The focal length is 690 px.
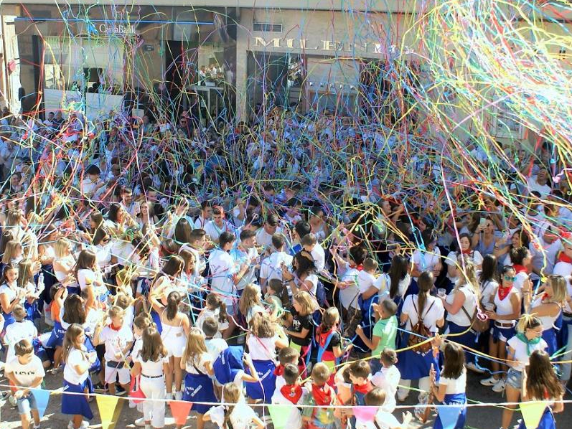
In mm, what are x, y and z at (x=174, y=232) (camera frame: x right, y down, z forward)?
(-1375, 224, 8462)

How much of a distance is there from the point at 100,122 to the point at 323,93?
4.80 meters

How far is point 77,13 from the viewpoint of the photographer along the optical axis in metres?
17.0

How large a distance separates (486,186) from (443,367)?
3.43 m

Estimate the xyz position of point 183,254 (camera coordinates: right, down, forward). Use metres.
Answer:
(-1.06, 0.41, 7.15)

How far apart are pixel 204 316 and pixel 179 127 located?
8.30 m

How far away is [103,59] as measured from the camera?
17388 millimetres

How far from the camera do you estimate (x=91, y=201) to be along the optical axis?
9.83 m

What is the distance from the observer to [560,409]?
5.19 meters

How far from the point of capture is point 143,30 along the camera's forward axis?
1656cm

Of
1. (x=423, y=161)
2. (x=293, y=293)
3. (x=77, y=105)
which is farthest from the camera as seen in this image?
(x=77, y=105)

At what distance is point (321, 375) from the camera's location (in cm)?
536

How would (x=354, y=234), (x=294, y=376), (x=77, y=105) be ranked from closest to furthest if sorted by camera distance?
(x=294, y=376)
(x=354, y=234)
(x=77, y=105)

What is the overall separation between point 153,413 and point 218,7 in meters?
11.9

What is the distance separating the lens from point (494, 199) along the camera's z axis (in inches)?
344

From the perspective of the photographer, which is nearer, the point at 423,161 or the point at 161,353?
the point at 161,353

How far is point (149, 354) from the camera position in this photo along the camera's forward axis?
5862mm

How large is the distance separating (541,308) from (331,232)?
2774 millimetres

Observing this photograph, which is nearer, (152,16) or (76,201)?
(76,201)

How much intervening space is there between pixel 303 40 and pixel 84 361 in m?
10.2

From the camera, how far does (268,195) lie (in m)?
9.79

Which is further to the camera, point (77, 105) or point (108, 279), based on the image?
point (77, 105)

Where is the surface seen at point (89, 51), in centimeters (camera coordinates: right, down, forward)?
(-499, -414, 1737)
